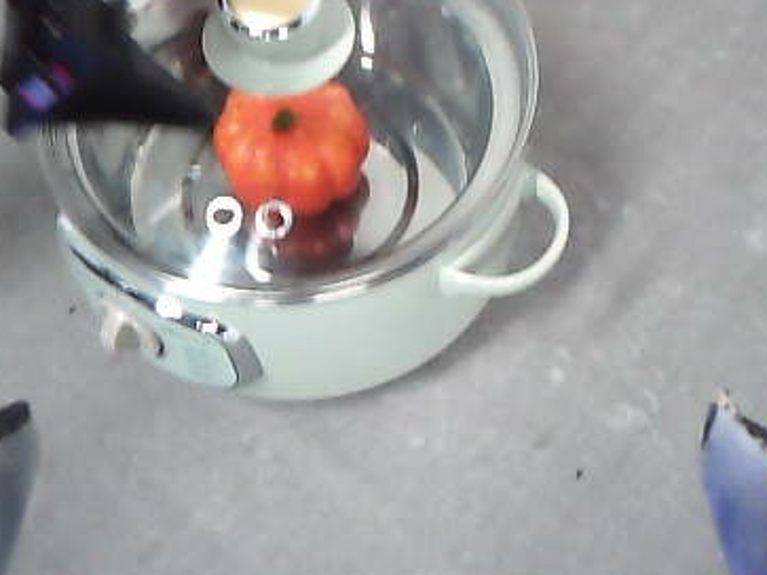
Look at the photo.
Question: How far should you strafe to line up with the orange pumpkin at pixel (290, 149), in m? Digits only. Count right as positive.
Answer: -0.041

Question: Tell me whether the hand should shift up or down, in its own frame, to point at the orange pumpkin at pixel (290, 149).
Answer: down

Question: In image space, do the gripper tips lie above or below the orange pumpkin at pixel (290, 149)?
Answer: below

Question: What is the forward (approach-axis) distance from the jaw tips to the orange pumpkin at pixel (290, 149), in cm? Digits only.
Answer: 34.6

